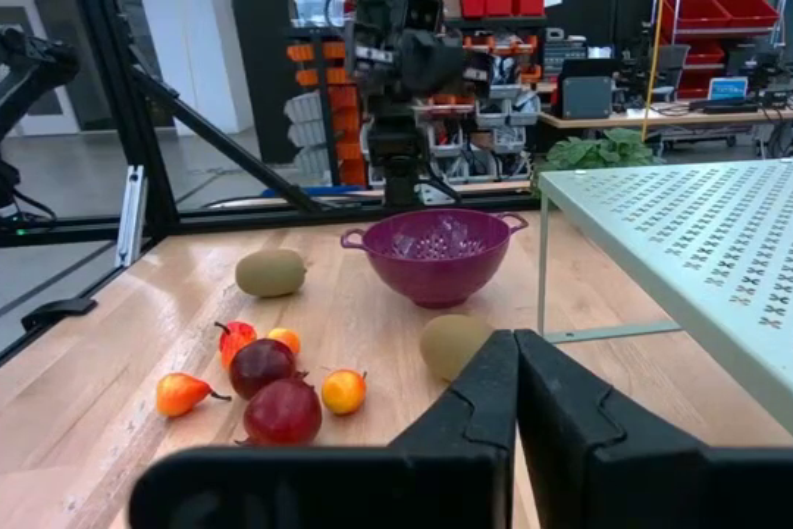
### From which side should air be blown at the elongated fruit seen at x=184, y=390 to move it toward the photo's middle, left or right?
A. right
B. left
B.

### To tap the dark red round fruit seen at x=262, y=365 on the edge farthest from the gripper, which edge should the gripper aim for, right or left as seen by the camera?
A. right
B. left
B.

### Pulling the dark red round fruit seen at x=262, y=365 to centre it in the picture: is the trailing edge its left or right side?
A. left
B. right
A.

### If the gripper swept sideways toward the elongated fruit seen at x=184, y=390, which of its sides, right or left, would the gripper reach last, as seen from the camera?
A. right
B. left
B.

